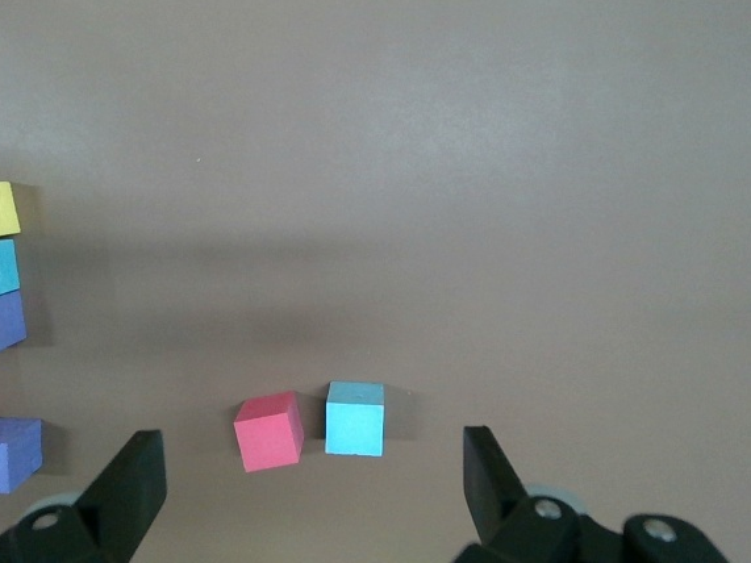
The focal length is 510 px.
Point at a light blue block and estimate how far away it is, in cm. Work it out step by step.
Pixel: (355, 404)
Opposite edges: (354, 454), (356, 383)
Apparent span = √((356 − 354)² + (454 − 383)²) = 71 px
Real span ≈ 7.6 cm
Depth = focal length × real span / apparent span = 510 × 7.6 / 71 = 54.6 cm
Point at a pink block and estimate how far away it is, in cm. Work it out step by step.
Pixel: (268, 425)
Opposite edges: (262, 398), (276, 466)
Apparent span = √((276 − 262)² + (466 − 398)²) = 69 px
Real span ≈ 7.5 cm
Depth = focal length × real span / apparent span = 510 × 7.5 / 69 = 55.4 cm
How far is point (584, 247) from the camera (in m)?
0.560
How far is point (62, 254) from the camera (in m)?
0.583
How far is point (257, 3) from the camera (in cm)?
53.4
